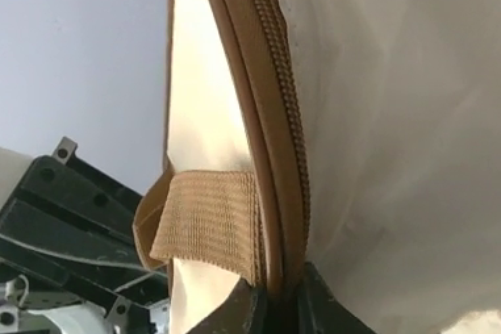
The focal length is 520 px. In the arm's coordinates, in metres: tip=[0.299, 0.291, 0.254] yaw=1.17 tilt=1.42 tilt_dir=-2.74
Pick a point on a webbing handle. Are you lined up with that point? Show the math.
Webbing handle: at (205, 220)
Where the gripper would land if lowered straight down: (335, 260)
Gap right in the picture ≈ -0.009 m
Gap up in the picture ≈ 0.013 m
Picture right, in the arm's axes = (cos(yaw), sin(yaw)) = (cos(1.17), sin(1.17)) = (0.390, 0.921)
Picture up, in the arm's axes = (-sin(yaw), cos(yaw)) = (-0.921, 0.390)
Move = gap right × picture right + gap up × picture up = -0.009 × (0.390, 0.921) + 0.013 × (-0.921, 0.390) = (-0.015, -0.003) m
New position = tip + move = (0.299, 0.291) + (-0.015, -0.003) = (0.284, 0.288) m
Length of the move = √((-0.015)² + (-0.003)²) = 0.015 m
Lined up (within 0.02 m)? 0.015 < 0.02, so yes
